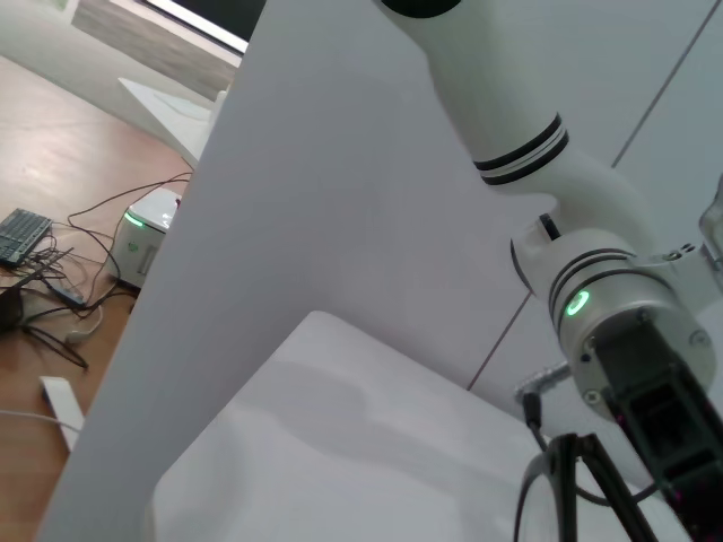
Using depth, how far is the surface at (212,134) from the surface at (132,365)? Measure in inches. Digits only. 11.2
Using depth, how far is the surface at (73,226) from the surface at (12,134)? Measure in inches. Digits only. 21.1
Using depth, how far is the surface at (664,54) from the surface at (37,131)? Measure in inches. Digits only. 84.0
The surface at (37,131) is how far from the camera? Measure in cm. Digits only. 226.3
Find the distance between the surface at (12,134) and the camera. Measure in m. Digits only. 2.139
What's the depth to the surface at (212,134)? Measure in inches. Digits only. 28.2
